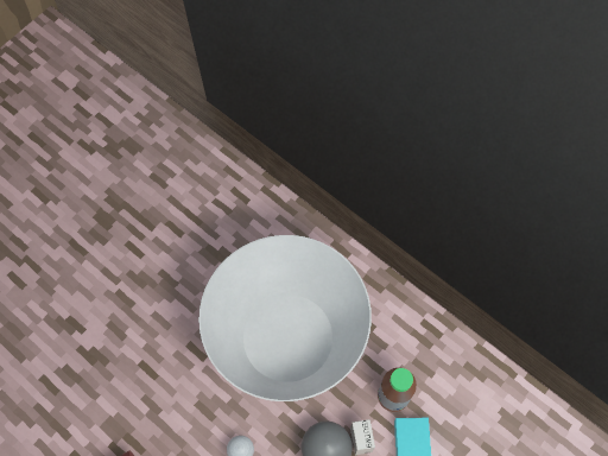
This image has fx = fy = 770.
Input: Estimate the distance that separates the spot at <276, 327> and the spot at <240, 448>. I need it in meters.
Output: 0.195 m.
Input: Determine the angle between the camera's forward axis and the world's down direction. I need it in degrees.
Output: 23 degrees.
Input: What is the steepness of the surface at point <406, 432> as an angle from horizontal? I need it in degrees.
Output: 0 degrees.
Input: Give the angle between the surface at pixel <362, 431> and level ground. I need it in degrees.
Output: 0 degrees.
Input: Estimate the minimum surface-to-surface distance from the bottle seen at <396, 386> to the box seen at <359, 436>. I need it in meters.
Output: 0.037 m.
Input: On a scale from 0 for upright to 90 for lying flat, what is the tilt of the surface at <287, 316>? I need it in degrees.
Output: 90 degrees.
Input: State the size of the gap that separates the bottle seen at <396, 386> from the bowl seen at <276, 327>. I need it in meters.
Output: 0.048 m.
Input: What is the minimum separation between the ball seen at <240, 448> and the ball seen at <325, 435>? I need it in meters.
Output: 0.070 m.
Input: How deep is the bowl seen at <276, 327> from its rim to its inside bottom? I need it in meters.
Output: 0.124 m.
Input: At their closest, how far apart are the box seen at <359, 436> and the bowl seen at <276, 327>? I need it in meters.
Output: 0.066 m.
